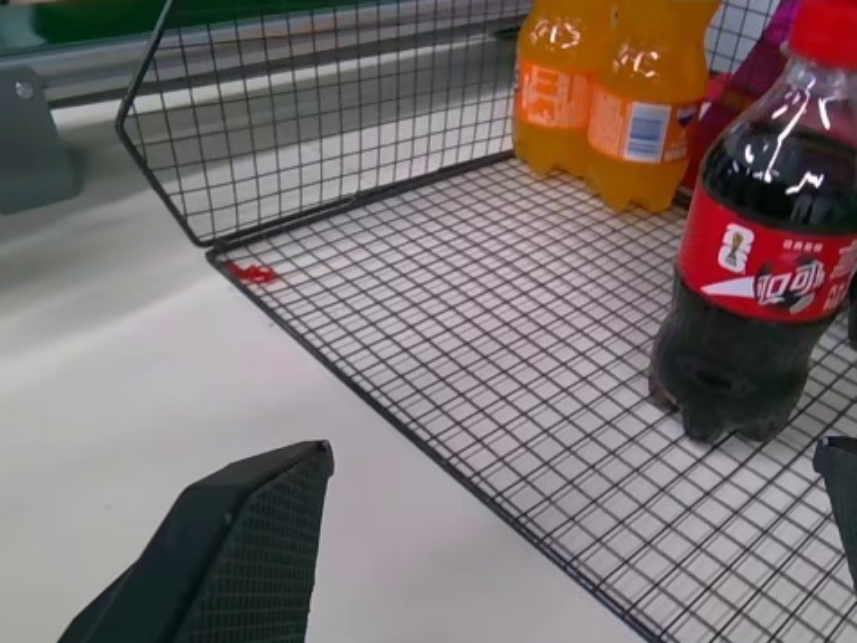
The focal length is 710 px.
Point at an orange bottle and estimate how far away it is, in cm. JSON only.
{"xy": [650, 89], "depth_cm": 37.5}
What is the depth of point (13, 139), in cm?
35.6
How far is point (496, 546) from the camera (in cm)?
24.3
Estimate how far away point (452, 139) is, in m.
0.497
